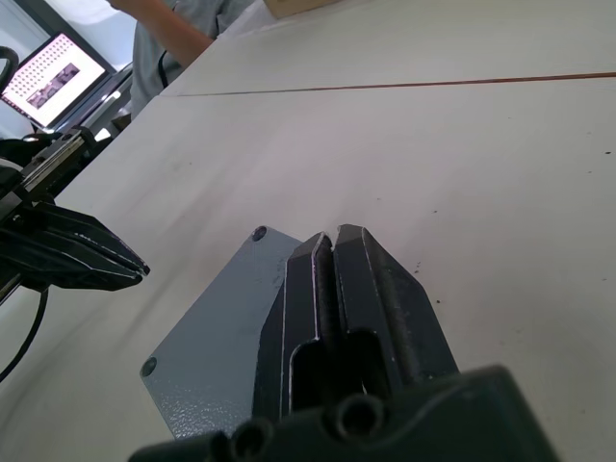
From the camera, point x=168, y=232 is more distant than point x=89, y=356 by 54 mm.
In this image, the depth of point x=46, y=223 is roughly 175 mm.
The distance between the camera and point x=89, y=345 comes out to 262 mm.
The distance from the camera to point x=65, y=65 is 1085 mm.
The depth of point x=183, y=415 is 107 mm.
The depth of point x=266, y=265 is 139 mm.
